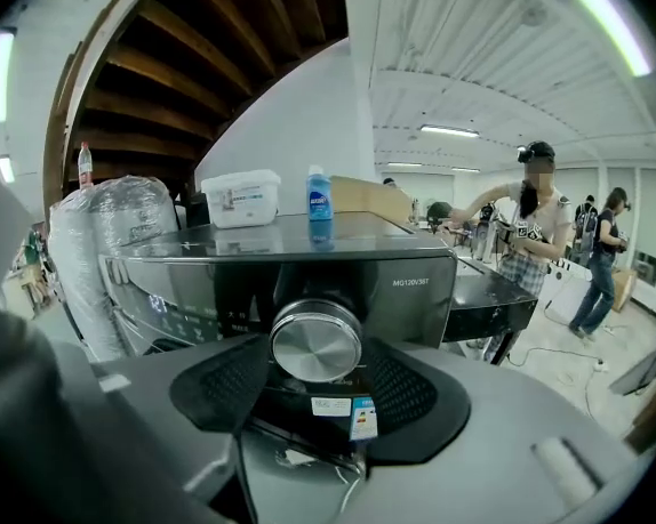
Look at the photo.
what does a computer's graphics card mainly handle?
rendering images and video

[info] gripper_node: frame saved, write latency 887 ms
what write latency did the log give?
the write latency was 887 ms.

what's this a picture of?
it's a wide-angle view from a gripper facing a dark appliance with a silver knob, in a big white room with people working in the background.

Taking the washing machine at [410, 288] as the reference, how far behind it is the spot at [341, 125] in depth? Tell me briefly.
The spot at [341, 125] is 1150 mm farther back.

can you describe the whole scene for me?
a dark appliance with a big silver dial, which looks like a washing machine, fills the middle, with a white tub and a blue bottle on top. there's a curved wooden staircase and a clear plastic-wrapped bundle on the left. on the right, a few people are standing in a bright white room with strip lights and cables on the floor.

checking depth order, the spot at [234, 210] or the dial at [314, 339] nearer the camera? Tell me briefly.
Should be the dial at [314, 339].

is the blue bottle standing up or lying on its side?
it's standing upright.

